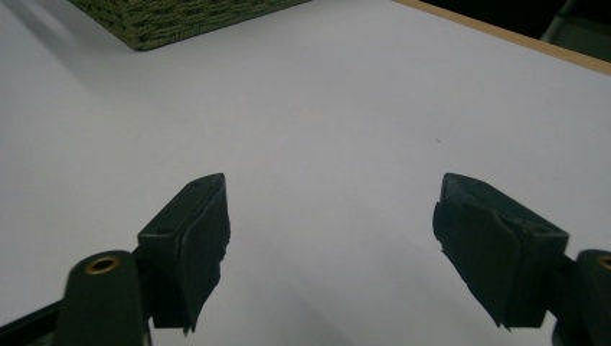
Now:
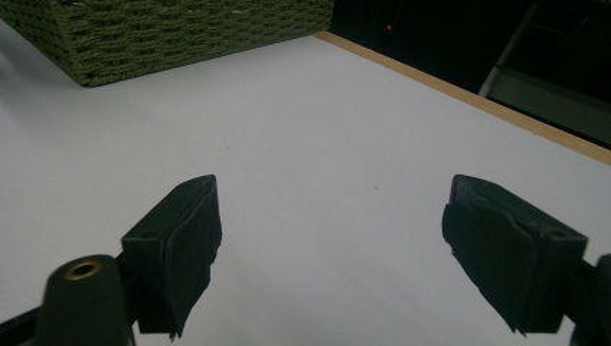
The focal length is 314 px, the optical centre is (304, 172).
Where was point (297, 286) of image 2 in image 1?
[364, 234]
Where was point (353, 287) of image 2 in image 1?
[422, 236]
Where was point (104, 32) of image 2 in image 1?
out of view
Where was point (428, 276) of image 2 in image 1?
hidden
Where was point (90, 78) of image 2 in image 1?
[142, 42]
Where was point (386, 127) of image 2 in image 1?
[444, 78]
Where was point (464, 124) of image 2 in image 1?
[532, 72]
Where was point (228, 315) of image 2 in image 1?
[298, 259]
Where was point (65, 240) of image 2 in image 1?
[139, 190]
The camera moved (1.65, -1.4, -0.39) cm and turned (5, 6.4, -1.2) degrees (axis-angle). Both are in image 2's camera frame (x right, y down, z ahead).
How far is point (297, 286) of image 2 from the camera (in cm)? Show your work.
In image 1: (364, 234)
Lens distortion: small
Without the rotation = (364, 234) rotated by (-5, -6.4, 1.2) degrees = (328, 263)
Shift in x = 328 − 297 = 31 px
Pixels from centre = 328 − 304 = 24 px
Depth = (focal length × move right − pixels from centre × move ahead) / shift = (314 × 1.65 − 24 × (-0.39)) / 31 = (518.1 − (-9.36)) / 31 = 527.46 / 31 = 17.0 cm
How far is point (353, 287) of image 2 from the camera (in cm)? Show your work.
In image 1: (422, 236)
Lens distortion: small
Without the rotation = (422, 236) rotated by (-5, -6.4, 1.2) degrees = (384, 264)
Shift in x = 384 − 353 = 31 px
Pixels from centre = 384 − 304 = 80 px
Depth = (focal length × move right − pixels from centre × move ahead) / shift = (314 × 1.65 − 80 × (-0.39)) / 31 = (518.1 − (-31.2)) / 31 = 549.3 / 31 = 17.7 cm
